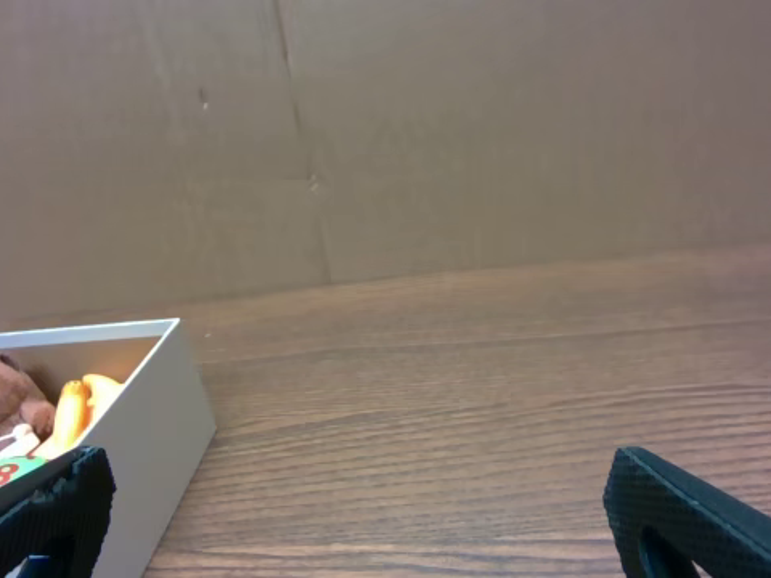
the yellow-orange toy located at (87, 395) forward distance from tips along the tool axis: 0.234 m
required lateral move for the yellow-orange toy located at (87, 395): Left
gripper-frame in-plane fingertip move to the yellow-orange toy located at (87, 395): 0.192 m left, 0.155 m down
